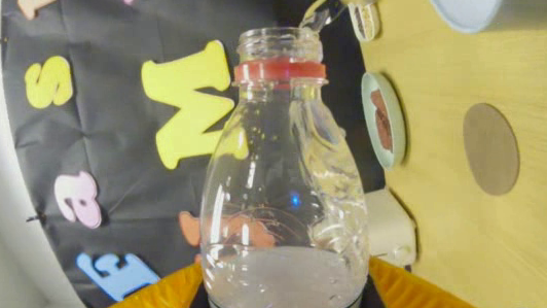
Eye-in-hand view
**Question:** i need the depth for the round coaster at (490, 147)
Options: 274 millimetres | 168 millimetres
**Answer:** 274 millimetres

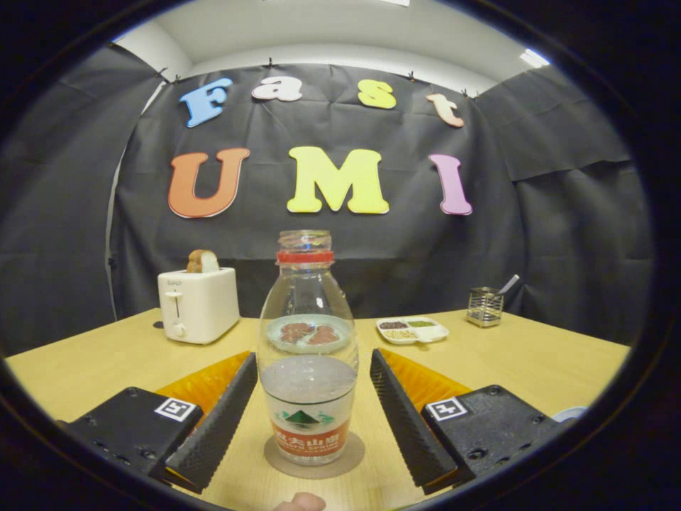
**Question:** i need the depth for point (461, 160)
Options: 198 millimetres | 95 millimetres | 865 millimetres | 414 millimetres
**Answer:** 865 millimetres

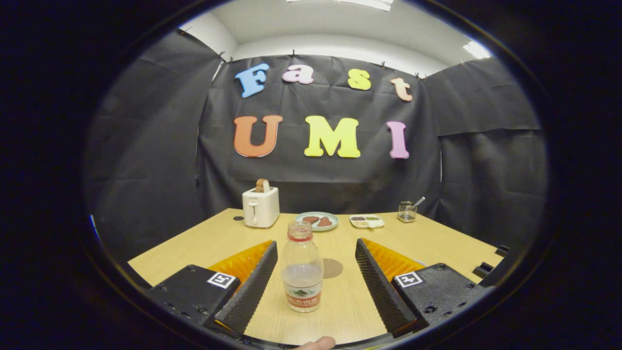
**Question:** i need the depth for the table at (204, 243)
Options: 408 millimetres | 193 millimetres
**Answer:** 408 millimetres

